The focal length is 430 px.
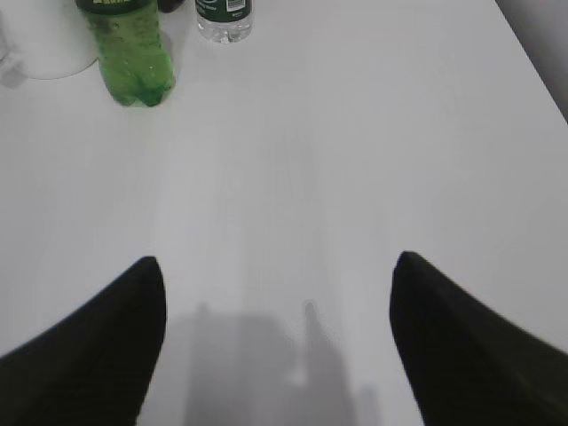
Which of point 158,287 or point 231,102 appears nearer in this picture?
point 158,287

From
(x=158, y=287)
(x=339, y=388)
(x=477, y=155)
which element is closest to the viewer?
(x=158, y=287)

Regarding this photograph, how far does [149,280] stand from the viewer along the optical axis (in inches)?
4.19

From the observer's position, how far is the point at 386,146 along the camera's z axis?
1.044 feet

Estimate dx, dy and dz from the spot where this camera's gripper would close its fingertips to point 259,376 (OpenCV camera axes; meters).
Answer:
(-0.012, 0.066, 0.101)

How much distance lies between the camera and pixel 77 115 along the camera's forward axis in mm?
330

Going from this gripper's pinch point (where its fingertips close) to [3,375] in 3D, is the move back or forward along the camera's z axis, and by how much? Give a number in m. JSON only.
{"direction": "back", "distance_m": 0.053}

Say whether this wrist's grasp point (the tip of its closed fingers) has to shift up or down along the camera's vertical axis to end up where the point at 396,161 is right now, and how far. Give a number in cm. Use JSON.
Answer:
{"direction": "up", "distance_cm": 5.1}

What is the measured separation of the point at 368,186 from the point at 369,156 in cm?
2.7

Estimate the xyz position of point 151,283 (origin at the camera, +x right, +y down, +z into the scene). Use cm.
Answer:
(-3.3, 2.1, 10.8)

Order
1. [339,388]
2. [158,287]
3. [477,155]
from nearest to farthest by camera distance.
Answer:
[158,287]
[339,388]
[477,155]

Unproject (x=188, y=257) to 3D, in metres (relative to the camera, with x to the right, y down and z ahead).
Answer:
(-0.058, 0.036, 0.260)

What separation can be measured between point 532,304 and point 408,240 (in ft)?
0.249

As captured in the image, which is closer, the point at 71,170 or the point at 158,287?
the point at 158,287

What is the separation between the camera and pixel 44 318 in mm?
236

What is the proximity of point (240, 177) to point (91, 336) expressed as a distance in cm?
22.2

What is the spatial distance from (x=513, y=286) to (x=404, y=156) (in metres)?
0.110

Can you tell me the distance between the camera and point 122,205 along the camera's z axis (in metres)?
0.281

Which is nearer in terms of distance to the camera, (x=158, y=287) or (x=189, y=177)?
(x=158, y=287)

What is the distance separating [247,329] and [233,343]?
0.010m

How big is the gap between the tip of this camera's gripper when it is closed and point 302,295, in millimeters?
131

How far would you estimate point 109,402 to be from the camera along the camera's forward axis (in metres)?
0.085

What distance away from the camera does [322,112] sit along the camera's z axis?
33.9 centimetres

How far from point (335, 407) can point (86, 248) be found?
168 mm

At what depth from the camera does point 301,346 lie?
23.1 centimetres

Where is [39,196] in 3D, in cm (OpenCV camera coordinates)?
(-15.9, 0.0, 28.4)

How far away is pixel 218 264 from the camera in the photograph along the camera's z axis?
10.15 inches
